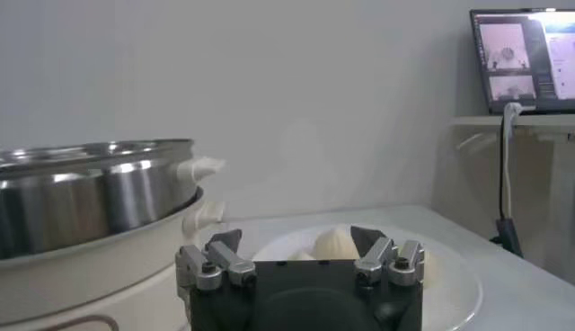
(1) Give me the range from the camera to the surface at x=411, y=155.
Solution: 73.8 cm
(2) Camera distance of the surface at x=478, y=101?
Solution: 73.1 cm
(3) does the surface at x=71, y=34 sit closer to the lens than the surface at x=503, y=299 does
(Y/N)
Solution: N
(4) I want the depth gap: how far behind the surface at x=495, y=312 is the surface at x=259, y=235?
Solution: 26.7 cm
